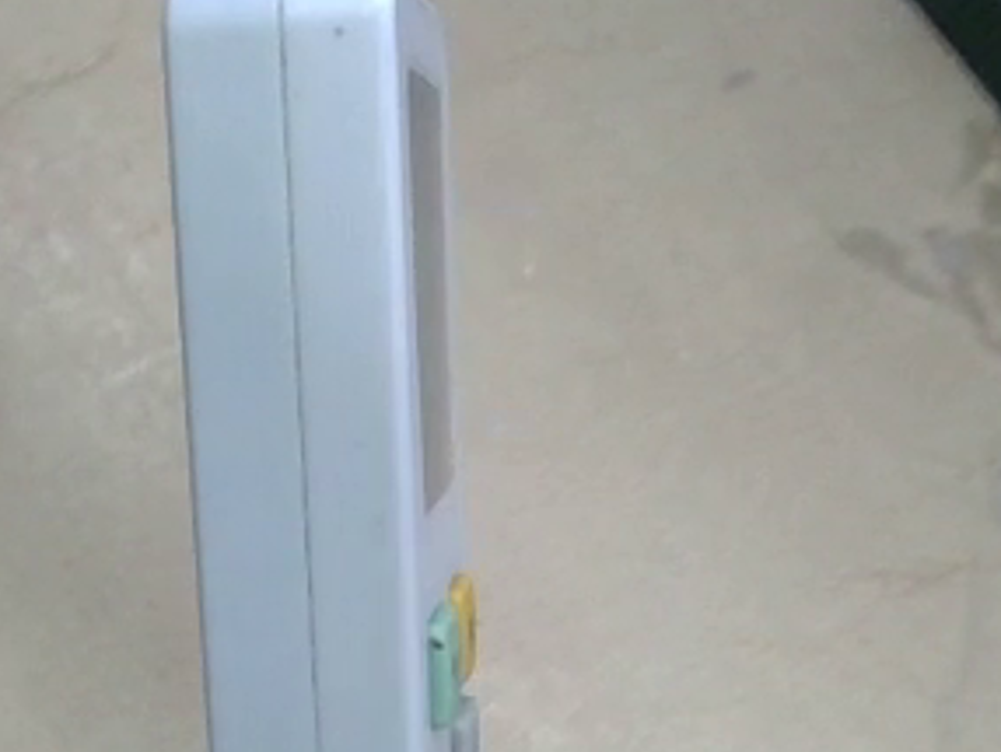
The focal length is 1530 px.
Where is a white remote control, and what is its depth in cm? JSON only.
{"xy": [327, 438], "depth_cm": 12.3}
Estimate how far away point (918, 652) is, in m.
0.391
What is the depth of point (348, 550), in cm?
12.5
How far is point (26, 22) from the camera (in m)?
0.368
